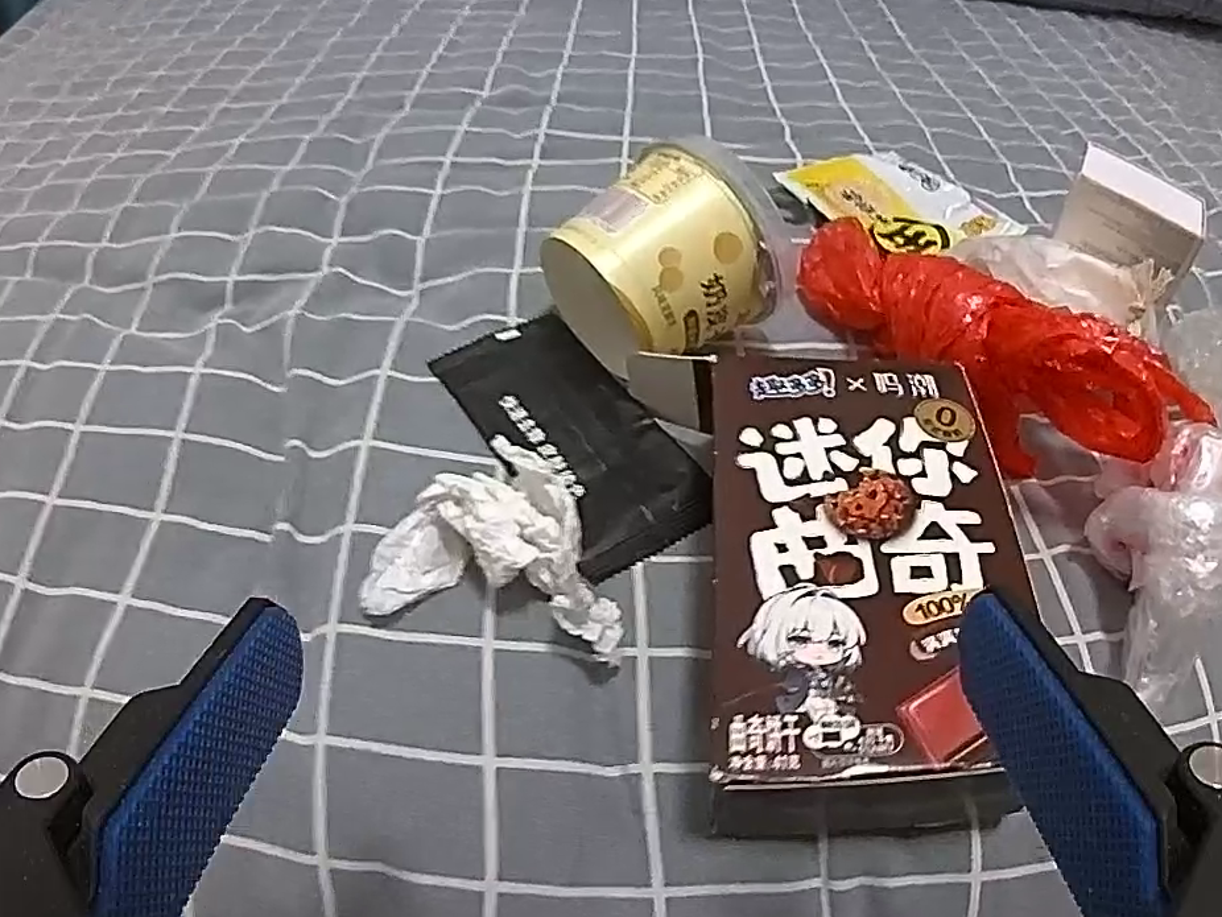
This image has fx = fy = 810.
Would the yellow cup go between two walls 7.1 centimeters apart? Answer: No.
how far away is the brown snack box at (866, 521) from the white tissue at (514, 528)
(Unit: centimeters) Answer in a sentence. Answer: The actual distance between the white tissue at (514, 528) and the brown snack box at (866, 521) is close to 11.5 centimeters.
